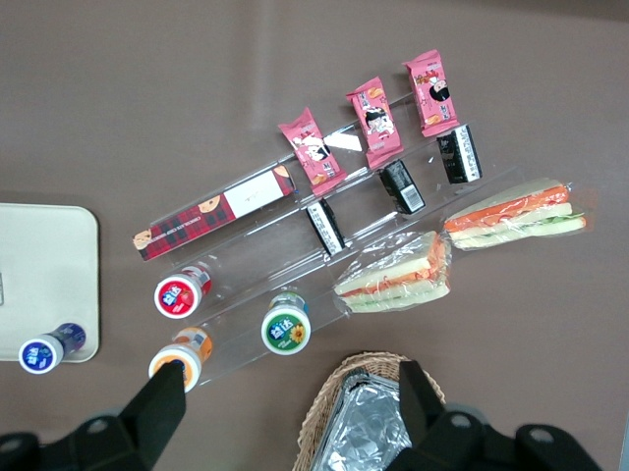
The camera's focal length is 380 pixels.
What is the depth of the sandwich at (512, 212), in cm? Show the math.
Physical size ≈ 14.0 cm
Edges: (445, 225), (569, 202)
Size in the image = √((569 − 445)² + (225 − 202)²) = 126 px
Depth = focal length × physical size ÷ size in the image = 380 × 14.0 ÷ 126 = 42.2 cm
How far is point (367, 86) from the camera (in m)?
0.57
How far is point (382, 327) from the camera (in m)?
0.67
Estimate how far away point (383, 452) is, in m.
0.63
